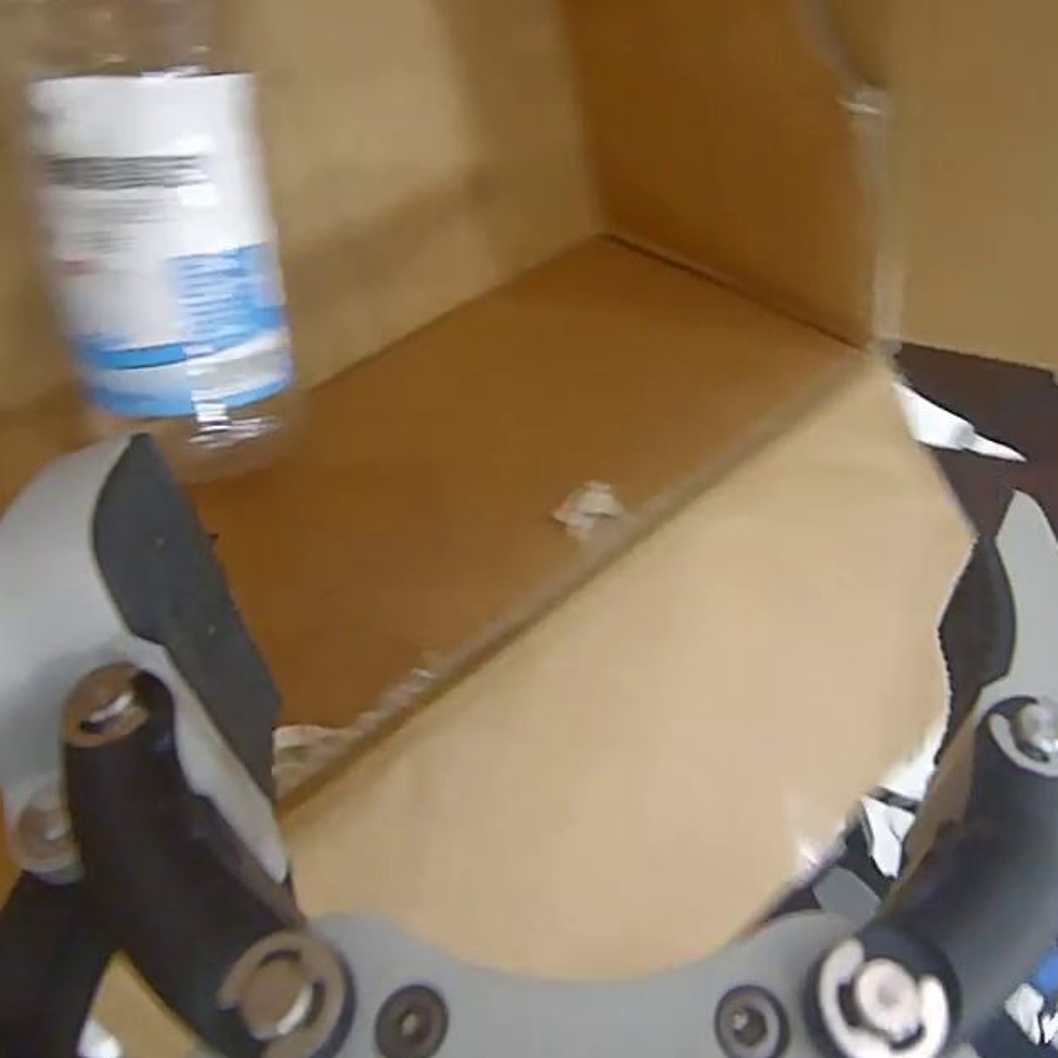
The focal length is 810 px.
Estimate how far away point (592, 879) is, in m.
0.237
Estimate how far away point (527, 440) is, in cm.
28.0
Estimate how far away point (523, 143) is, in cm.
33.2
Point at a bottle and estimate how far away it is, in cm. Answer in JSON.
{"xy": [131, 111], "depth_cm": 19.9}
